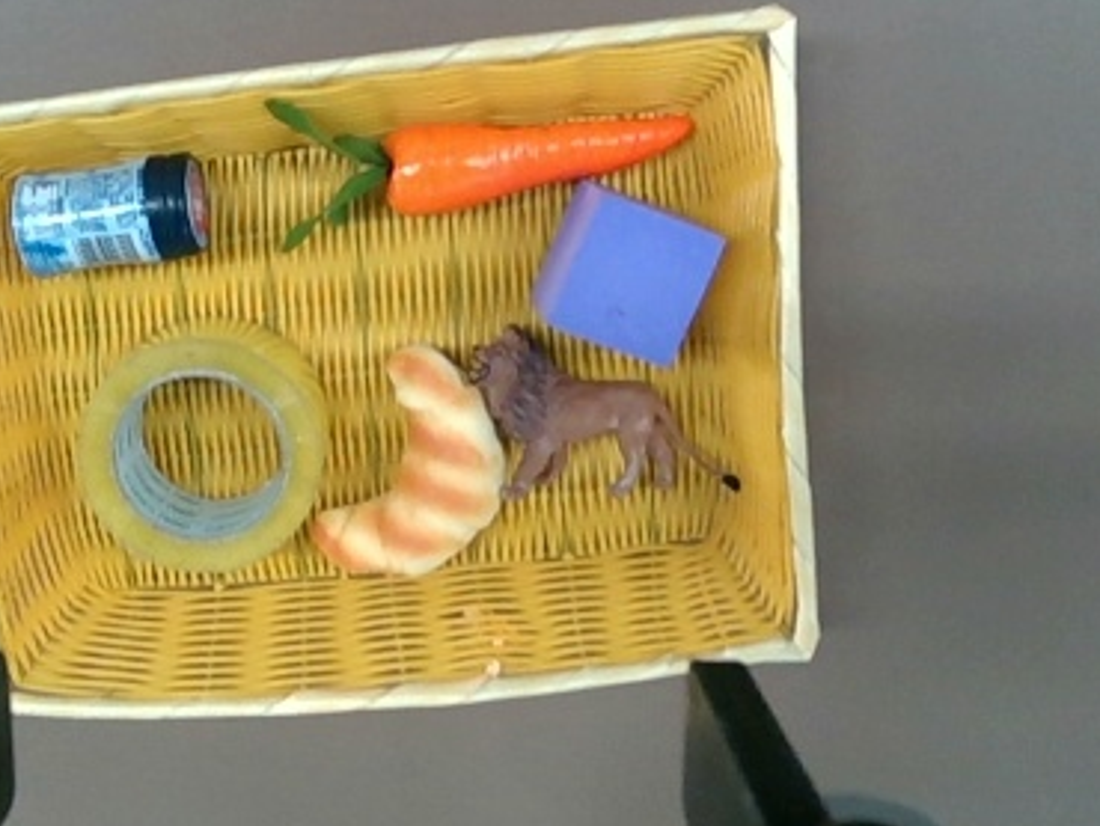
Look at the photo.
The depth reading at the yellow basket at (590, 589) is 56 centimetres.
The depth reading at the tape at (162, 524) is 53 centimetres.
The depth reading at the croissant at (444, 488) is 54 centimetres.
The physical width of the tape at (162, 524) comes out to 11 centimetres.
